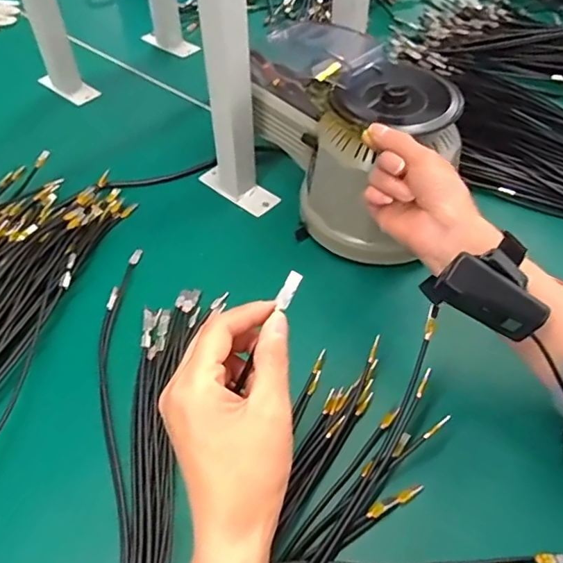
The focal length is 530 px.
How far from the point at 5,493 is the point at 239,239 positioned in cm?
31.3

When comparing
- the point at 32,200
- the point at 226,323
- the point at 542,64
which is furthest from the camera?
the point at 542,64

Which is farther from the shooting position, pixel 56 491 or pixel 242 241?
pixel 242 241

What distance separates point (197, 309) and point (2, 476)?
0.675 ft

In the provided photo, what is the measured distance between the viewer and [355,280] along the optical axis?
1.721 feet

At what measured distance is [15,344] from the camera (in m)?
0.464

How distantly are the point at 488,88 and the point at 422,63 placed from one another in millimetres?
146

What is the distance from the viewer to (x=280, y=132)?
56.3cm

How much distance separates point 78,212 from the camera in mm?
555

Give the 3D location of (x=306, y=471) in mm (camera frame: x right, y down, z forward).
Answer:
(19, 143, 391)

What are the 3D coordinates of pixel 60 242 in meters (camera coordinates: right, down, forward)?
(-0.222, -0.039, 0.532)

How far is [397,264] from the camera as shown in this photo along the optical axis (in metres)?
0.514

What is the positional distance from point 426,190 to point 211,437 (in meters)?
0.246

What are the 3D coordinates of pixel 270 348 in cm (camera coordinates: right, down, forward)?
(-0.6, 3.5, 27.7)

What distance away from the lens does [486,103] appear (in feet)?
2.114

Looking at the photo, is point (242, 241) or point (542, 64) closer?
point (242, 241)

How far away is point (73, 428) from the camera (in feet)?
1.458

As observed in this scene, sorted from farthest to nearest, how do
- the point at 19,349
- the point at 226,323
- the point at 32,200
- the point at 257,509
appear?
the point at 32,200, the point at 19,349, the point at 226,323, the point at 257,509

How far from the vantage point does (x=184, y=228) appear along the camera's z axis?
579mm

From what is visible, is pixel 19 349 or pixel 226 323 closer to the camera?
pixel 226 323

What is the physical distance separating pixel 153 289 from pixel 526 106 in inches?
18.90

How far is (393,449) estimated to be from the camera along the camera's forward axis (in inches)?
16.15

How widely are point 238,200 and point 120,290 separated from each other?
172mm
